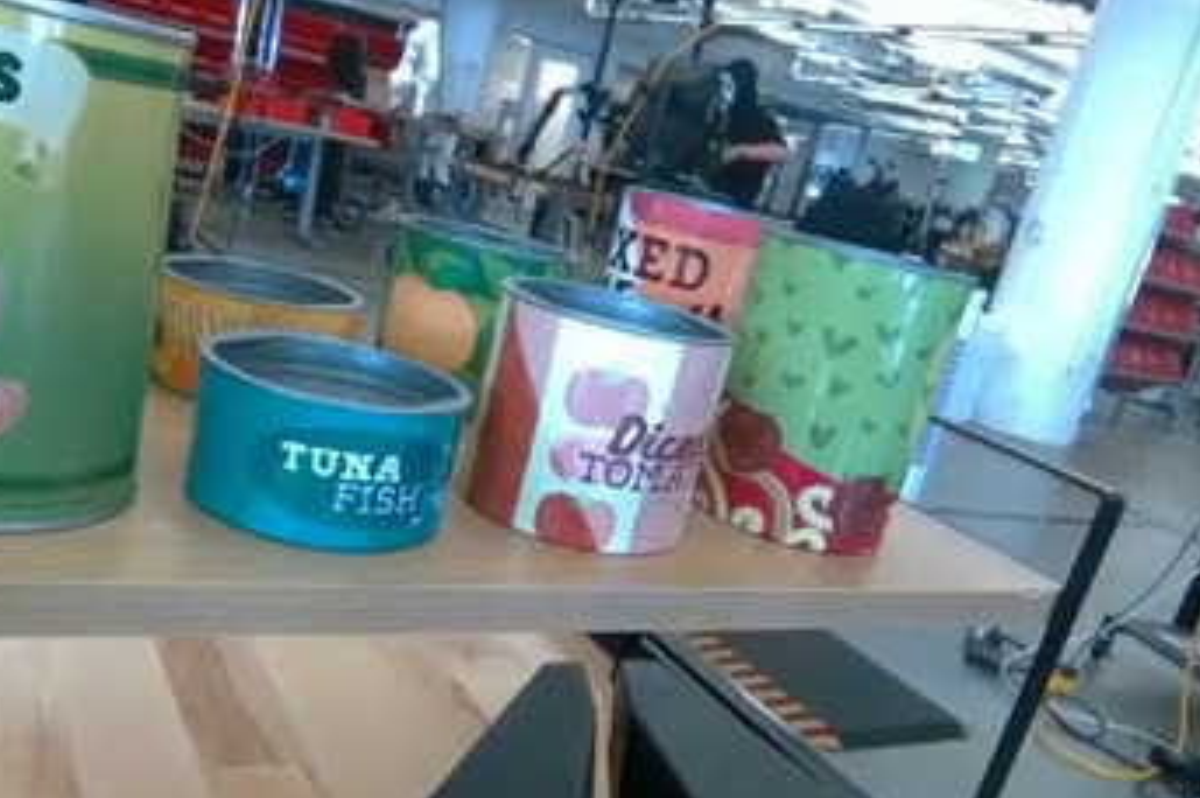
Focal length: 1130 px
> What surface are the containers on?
They are on a light wooden shelf.
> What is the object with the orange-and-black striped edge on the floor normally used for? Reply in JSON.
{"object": "floor mat", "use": "standing or walking on"}
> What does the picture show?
Several colorful, food-themed cans stand on a wooden shelf in a large, cluttered workspace, with dark gripper fingers at the bottom edge.
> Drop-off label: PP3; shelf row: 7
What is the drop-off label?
It's PP3.
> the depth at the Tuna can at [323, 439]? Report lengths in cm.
Approximately 26.2 centimeters
